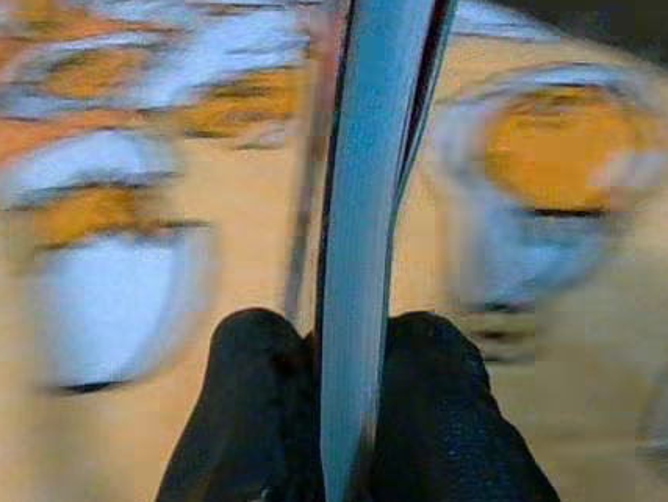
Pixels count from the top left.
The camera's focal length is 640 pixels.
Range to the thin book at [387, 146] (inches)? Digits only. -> 2.6
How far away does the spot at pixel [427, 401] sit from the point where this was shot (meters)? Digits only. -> 0.068
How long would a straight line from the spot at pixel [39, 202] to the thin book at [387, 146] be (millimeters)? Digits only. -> 395
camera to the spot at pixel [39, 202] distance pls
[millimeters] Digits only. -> 408
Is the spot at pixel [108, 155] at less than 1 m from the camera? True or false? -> True
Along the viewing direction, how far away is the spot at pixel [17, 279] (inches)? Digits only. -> 12.4
